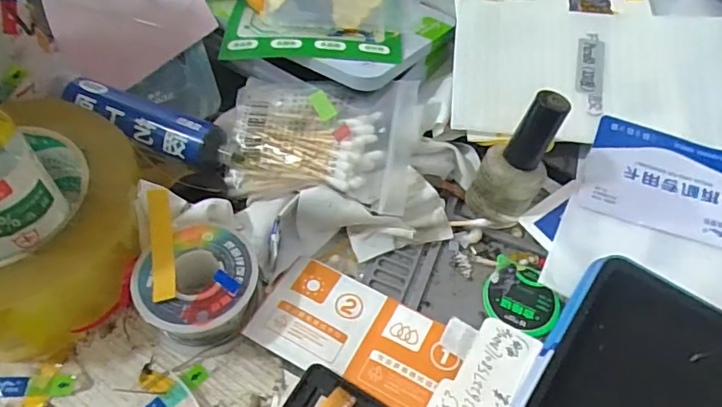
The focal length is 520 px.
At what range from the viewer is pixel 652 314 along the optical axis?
232 mm

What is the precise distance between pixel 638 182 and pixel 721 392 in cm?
10.6

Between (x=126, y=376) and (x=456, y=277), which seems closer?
(x=126, y=376)

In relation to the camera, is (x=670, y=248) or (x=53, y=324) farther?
(x=670, y=248)

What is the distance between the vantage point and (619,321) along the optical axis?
232mm

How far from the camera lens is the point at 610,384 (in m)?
0.221

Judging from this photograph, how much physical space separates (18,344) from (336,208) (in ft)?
0.514

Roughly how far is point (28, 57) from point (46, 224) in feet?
0.385

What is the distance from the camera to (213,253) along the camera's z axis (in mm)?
240

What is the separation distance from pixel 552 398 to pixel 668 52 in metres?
0.211

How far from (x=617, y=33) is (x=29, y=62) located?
0.331 meters

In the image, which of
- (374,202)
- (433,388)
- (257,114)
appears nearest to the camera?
(433,388)

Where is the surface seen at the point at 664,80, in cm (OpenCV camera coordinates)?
(17.1, -6.9, 29.3)

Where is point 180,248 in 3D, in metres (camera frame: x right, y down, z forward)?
(-0.084, 0.021, 0.241)

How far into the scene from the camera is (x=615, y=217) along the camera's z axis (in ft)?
0.881

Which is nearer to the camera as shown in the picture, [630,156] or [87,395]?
[87,395]

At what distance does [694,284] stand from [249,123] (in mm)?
238

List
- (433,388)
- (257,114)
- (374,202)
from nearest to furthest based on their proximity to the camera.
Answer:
(433,388) → (374,202) → (257,114)

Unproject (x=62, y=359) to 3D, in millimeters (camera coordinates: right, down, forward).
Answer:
(-136, 71, 237)

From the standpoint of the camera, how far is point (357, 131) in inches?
10.67

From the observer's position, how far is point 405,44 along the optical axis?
295 millimetres

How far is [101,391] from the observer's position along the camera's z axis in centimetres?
23.0

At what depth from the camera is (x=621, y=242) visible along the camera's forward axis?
262mm
